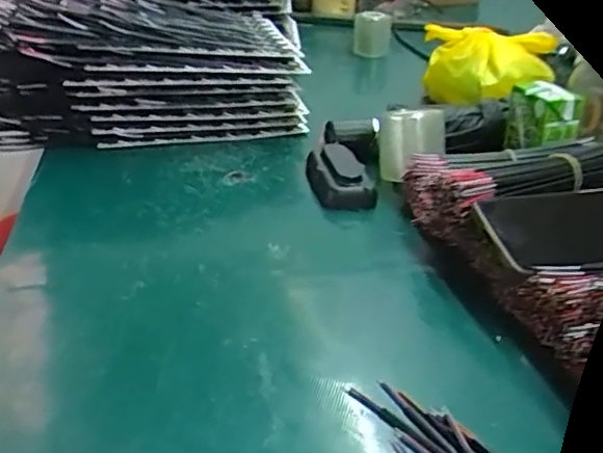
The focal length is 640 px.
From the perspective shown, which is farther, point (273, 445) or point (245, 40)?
point (245, 40)

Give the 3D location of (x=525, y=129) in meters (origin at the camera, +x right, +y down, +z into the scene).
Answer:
(0.213, -0.092, 0.606)

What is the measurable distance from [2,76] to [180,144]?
195 mm

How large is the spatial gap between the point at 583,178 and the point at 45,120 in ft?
1.732

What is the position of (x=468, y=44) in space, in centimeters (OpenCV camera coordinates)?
(19.1, -20.8, 73.0)

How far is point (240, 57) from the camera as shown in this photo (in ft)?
2.262

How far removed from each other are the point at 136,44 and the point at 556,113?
421 mm

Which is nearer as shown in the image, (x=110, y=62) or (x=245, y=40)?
(x=110, y=62)

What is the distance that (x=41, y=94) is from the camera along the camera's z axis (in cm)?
67.3

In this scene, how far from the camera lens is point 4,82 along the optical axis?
672 mm

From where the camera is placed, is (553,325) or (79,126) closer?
(553,325)

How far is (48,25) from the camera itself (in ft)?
2.151

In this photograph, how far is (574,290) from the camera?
37.9 centimetres

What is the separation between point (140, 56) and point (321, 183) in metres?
0.244

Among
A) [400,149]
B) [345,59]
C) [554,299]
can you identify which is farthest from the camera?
[345,59]

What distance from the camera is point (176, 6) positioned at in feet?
2.580

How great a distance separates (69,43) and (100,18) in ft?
0.140

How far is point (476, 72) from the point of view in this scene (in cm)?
68.8

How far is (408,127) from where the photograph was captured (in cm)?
60.0

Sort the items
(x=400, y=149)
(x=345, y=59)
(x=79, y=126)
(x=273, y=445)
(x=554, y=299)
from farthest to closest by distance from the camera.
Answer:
(x=345, y=59)
(x=79, y=126)
(x=400, y=149)
(x=554, y=299)
(x=273, y=445)

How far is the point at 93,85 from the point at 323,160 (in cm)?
25.6

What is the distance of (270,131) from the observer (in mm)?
726

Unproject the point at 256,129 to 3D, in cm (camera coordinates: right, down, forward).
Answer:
(-5.1, -11.0, 72.5)
